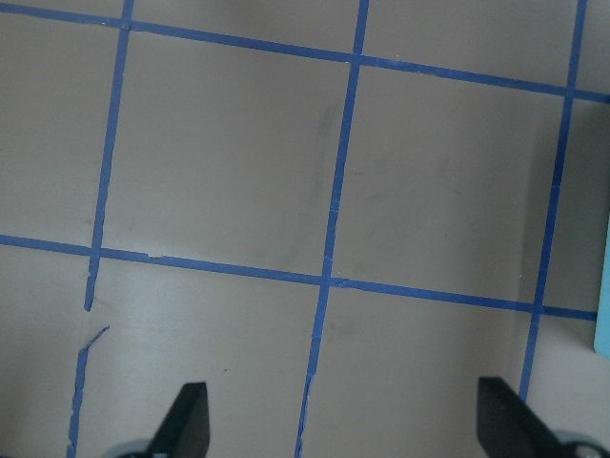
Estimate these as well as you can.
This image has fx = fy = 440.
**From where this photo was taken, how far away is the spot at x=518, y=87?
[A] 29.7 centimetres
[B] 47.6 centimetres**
B

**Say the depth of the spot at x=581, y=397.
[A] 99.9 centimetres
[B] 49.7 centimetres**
B

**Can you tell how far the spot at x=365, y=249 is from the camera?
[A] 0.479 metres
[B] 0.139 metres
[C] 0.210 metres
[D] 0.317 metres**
A

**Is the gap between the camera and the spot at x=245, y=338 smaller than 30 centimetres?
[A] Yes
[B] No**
B

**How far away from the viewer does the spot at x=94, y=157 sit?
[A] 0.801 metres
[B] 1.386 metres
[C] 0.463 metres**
C

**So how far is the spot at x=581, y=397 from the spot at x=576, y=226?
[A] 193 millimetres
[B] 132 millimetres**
A

